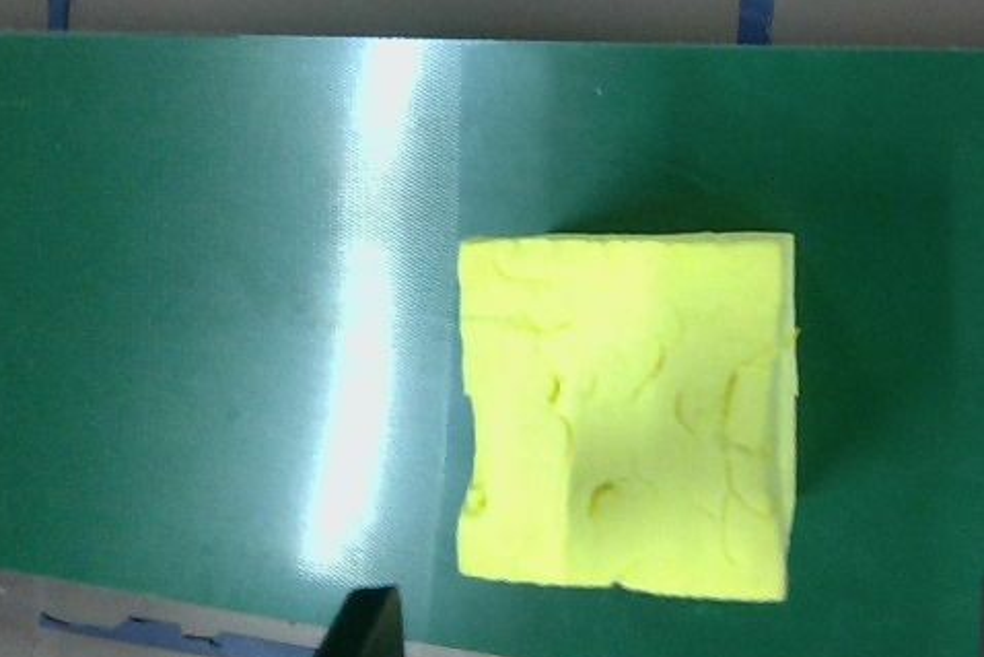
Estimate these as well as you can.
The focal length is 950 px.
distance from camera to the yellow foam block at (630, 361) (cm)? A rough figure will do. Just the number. 18
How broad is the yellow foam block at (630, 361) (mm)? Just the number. 62
